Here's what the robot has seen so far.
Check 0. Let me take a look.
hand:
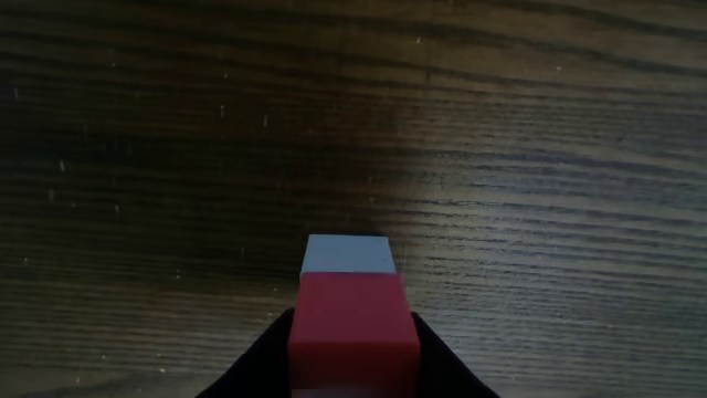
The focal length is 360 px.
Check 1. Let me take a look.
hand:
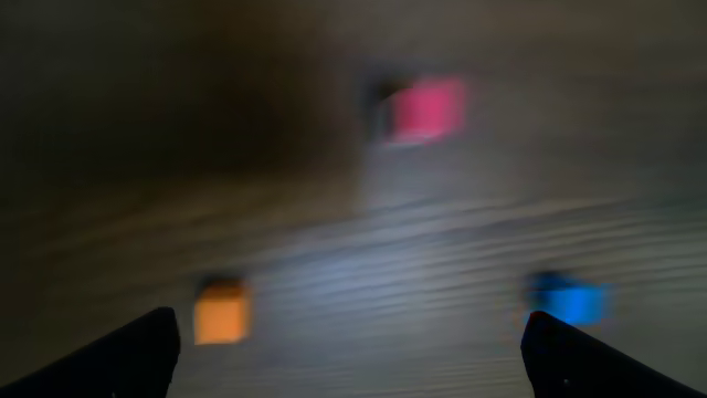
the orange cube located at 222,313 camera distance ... 210 millimetres
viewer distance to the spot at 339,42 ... 227 millimetres
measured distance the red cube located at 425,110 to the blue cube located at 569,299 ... 171 millimetres
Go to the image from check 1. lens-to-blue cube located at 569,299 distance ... 246 millimetres
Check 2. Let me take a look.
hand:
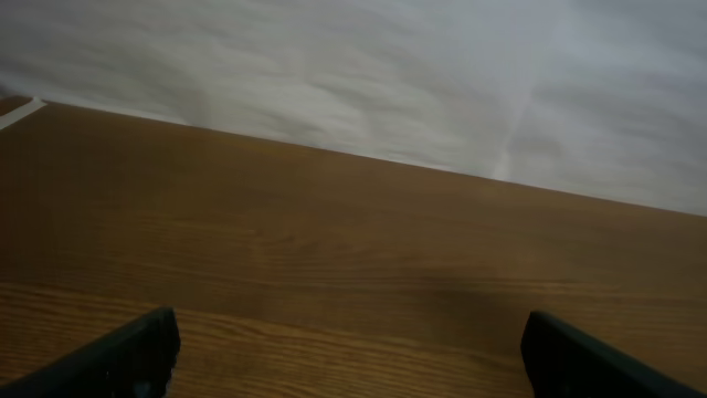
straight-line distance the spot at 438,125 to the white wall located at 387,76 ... 122 millimetres
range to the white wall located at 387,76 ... 576 millimetres
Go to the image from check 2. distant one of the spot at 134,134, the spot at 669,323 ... the spot at 134,134
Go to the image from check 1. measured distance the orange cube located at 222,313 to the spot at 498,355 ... 207 millimetres
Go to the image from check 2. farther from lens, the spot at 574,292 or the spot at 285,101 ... the spot at 285,101
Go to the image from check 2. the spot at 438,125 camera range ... 615 millimetres
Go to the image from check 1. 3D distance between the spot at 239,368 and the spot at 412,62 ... 237 millimetres
